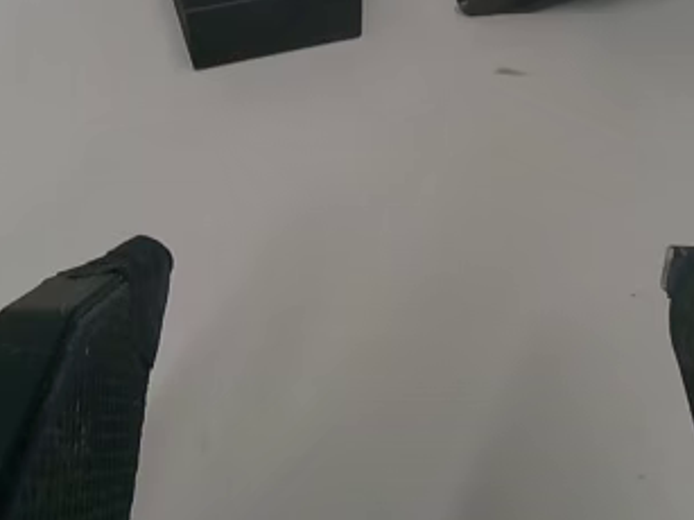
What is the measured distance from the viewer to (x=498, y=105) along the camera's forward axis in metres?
0.20

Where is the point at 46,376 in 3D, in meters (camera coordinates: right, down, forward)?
(-0.024, 0.009, 0.070)

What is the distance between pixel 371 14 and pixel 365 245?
0.07 metres

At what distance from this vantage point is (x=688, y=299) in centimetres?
9.6

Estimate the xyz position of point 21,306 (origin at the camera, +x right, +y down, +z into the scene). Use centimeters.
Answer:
(-2.9, 0.4, 8.0)

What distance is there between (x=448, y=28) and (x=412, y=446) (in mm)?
113

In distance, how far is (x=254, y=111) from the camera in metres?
0.21

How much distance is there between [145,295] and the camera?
0.10m

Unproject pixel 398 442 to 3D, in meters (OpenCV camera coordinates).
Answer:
(0.009, 0.031, 0.153)

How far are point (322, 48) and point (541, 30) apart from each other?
0.06m

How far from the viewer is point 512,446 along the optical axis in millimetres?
150

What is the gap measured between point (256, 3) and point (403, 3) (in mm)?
42

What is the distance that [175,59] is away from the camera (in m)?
0.22

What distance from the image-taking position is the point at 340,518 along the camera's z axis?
144 mm

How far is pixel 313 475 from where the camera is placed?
149 millimetres

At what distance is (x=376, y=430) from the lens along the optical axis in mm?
155

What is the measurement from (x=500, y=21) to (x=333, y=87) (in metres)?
0.05
